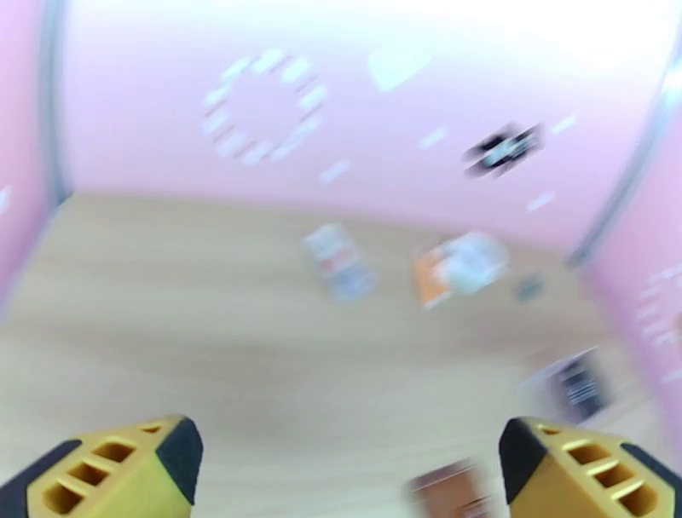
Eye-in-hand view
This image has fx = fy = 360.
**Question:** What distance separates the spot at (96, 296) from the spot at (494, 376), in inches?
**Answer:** 20.3

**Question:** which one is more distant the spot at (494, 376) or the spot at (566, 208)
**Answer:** spot at (566, 208)

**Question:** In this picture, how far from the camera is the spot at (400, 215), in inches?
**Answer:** 25.7

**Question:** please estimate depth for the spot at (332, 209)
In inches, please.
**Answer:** 24.1

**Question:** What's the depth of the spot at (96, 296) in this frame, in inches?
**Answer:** 14.0

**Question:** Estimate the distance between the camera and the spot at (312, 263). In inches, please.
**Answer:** 19.6

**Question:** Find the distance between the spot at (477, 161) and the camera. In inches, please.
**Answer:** 23.4

